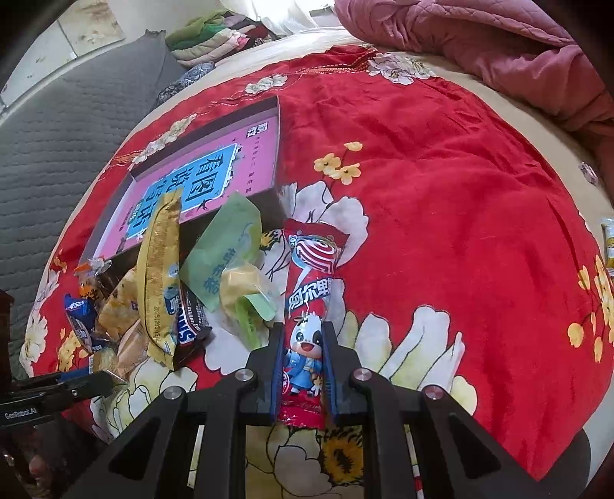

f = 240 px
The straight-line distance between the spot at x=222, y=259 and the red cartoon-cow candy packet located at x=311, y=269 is 2.6 inches.
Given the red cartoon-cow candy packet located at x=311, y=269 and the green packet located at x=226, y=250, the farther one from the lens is the green packet.
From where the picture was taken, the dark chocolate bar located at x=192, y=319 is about 5.5 inches away.
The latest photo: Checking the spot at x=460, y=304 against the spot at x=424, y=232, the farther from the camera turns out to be the spot at x=424, y=232.
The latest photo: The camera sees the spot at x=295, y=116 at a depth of 10.2 inches.
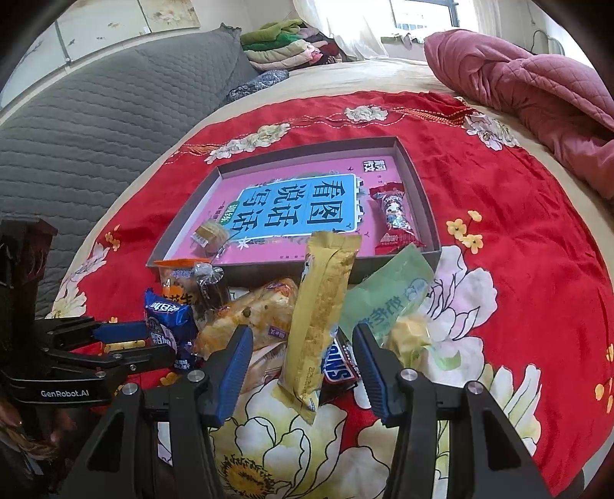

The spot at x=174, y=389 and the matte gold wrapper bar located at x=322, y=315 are 3.4 inches apart.
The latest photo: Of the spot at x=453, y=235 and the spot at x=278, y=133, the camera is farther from the spot at x=278, y=133.
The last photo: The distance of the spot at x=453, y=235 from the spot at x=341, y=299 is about 5.7 inches.
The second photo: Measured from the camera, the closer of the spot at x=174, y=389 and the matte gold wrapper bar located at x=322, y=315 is the spot at x=174, y=389.
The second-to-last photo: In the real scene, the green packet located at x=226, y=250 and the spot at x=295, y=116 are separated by 8.6 inches, point to point.
